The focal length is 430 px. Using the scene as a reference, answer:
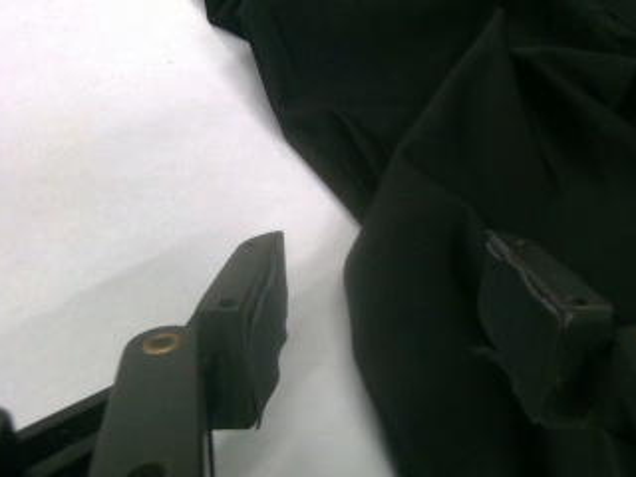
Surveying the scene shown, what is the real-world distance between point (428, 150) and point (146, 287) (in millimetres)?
108

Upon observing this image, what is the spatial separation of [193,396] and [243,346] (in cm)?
1.5

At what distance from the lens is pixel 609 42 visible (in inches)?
8.57

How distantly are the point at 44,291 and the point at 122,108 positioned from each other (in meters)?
0.069

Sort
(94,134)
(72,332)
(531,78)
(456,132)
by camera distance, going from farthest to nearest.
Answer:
(531,78), (456,132), (94,134), (72,332)

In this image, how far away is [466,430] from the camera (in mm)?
99

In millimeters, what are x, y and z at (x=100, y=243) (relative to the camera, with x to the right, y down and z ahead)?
(-64, 1, 131)

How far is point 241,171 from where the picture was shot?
0.153 meters

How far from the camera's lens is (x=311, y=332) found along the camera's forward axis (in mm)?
131

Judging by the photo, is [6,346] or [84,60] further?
[84,60]

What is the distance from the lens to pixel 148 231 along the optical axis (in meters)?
0.135

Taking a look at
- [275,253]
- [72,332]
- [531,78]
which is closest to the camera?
[275,253]

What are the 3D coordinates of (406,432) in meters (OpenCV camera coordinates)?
(0.020, 0.045, 0.098)

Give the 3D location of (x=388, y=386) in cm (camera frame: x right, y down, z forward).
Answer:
(1.7, 3.6, 10.3)

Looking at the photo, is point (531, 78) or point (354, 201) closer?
point (354, 201)

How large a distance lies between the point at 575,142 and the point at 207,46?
16.4cm

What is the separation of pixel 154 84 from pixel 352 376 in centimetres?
12.6

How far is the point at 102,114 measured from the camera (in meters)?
0.152

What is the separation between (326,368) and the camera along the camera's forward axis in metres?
0.127

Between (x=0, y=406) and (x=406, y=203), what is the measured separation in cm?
12.1

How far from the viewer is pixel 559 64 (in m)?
0.196

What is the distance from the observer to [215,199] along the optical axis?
0.145m

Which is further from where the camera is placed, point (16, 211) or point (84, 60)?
point (84, 60)
